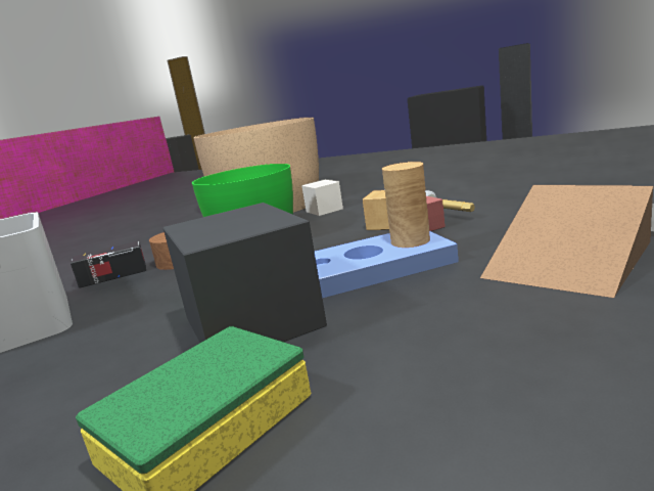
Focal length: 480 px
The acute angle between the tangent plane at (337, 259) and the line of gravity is 90°.
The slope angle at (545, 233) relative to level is 22°.
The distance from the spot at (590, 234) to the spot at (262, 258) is 0.23m.
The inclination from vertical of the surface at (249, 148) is 2°.
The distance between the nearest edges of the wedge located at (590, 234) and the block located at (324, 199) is 0.26m.
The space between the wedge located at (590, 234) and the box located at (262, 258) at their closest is 0.12m.
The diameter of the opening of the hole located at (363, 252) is 0.03m.
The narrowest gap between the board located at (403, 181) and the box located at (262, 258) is 0.01m.
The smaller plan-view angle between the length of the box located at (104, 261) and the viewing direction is 71°.
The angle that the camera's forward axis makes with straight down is 73°.
